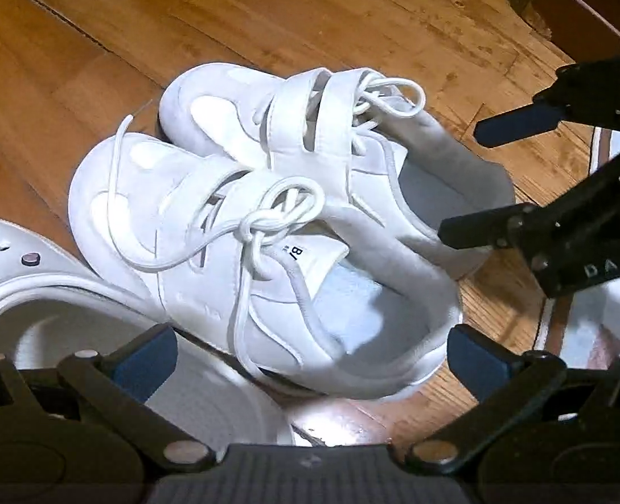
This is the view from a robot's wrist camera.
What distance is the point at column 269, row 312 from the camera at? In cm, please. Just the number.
22.8
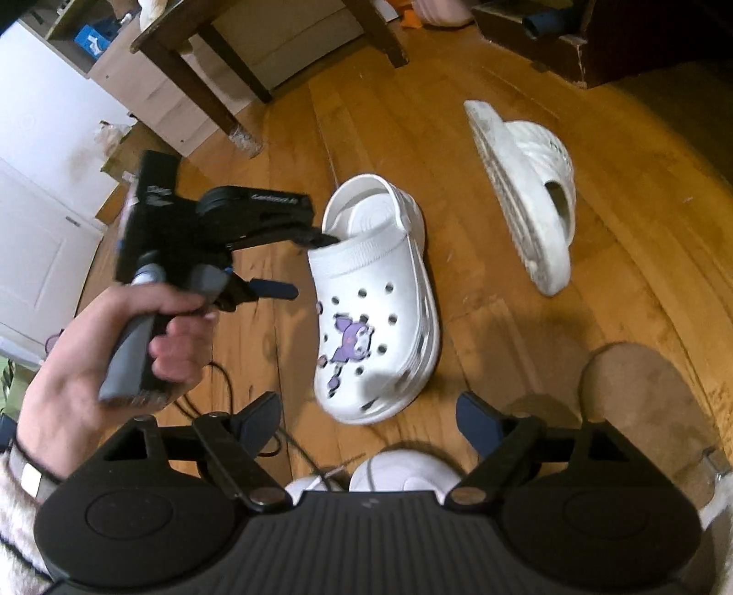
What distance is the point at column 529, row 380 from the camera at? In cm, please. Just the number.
27.1
